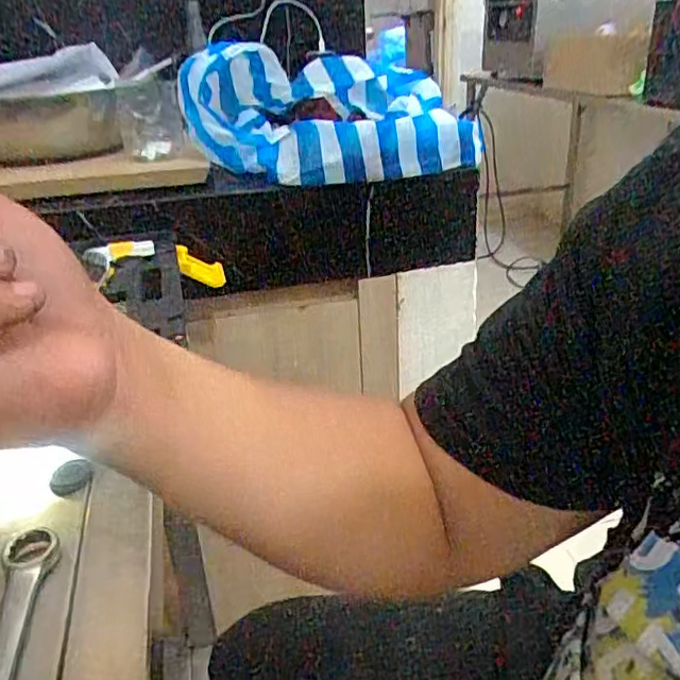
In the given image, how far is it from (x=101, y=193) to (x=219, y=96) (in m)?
0.19

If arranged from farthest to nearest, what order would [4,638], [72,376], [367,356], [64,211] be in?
[367,356] → [64,211] → [4,638] → [72,376]

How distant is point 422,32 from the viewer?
7.416 ft

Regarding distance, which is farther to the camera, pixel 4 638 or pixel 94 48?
pixel 94 48

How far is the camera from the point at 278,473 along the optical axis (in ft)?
1.01

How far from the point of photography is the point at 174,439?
10.94 inches

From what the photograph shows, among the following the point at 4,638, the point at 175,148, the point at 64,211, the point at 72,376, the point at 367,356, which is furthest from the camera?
the point at 367,356

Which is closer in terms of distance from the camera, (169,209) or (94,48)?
(169,209)

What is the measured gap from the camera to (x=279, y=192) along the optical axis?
0.76 meters

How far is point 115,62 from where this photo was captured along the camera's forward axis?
870mm

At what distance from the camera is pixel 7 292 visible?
0.22 metres

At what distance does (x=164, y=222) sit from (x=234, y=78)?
0.630 feet

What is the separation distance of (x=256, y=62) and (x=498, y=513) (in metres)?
0.62

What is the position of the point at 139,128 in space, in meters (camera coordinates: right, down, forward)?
(-0.250, -0.265, 0.811)

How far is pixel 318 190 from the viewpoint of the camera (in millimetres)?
767

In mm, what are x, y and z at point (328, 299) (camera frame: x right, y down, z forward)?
(-15, -53, 849)

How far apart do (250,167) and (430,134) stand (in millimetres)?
223

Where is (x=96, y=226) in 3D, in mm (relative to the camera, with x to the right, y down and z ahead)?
(-278, -129, 739)

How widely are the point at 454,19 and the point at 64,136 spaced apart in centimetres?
177.5

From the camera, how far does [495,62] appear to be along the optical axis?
6.652ft

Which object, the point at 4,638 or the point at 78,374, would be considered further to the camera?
the point at 4,638

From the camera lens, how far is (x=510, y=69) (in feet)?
6.90

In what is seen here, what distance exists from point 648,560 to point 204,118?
661 mm
